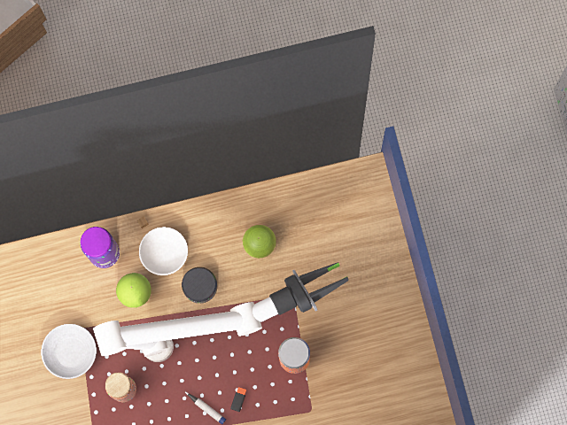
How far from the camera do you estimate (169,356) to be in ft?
11.289

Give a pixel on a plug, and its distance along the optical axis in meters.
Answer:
(238, 399), 3.412 meters

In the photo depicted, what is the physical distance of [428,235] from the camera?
14.611ft

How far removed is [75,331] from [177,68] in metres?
1.365

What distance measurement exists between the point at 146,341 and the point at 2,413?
513mm

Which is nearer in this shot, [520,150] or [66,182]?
[66,182]

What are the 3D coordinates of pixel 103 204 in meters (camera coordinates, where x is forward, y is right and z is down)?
(4.195, -0.525, -0.025)

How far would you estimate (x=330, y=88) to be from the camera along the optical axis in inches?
142.91

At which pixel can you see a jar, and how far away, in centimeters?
(120,387), 332.3 centimeters

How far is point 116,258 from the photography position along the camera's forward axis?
3478mm

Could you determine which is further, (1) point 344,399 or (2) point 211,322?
(1) point 344,399

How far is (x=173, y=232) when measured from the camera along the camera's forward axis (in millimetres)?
3489

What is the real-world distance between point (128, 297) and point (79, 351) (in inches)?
7.26

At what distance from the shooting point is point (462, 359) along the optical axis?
172.08 inches

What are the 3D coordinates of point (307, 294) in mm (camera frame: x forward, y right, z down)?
(3260, 55, 186)

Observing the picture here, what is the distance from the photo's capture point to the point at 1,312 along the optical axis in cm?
348.1

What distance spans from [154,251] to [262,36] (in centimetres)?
130.5

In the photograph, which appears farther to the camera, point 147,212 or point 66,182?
point 66,182

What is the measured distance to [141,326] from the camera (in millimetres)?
3132
